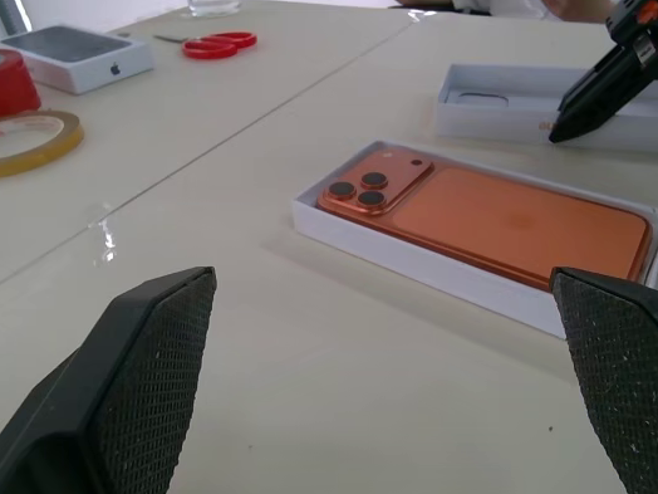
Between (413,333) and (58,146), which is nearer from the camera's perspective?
(413,333)

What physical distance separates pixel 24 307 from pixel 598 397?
0.252 m

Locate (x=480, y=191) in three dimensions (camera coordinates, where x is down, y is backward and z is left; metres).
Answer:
(-0.030, -0.267, -0.082)

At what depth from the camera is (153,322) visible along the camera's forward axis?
7.3 centimetres

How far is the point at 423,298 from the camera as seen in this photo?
230mm

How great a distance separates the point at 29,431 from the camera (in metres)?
0.057

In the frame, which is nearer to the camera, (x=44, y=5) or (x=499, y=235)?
(x=499, y=235)

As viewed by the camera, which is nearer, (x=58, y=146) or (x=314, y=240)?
(x=314, y=240)

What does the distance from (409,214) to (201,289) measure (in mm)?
172

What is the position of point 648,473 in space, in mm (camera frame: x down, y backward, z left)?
(34, -72, -47)

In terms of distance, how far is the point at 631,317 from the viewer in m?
0.076

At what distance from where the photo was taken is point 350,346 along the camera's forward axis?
210 mm

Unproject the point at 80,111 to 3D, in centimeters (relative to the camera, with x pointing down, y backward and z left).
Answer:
(-12.4, -45.3, 22.7)

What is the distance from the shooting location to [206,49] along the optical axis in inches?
22.97

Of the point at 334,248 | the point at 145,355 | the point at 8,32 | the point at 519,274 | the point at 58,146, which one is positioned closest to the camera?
the point at 145,355

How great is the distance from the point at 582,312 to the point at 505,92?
37.8 cm

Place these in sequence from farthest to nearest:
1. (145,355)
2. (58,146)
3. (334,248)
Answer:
(58,146) > (334,248) > (145,355)

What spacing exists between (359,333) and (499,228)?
0.285 ft

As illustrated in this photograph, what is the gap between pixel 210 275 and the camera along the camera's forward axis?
99 millimetres

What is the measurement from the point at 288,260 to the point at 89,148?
224 millimetres

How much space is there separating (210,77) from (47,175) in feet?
0.686

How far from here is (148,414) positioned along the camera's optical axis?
0.071 m

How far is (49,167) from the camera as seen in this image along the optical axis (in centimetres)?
36.5
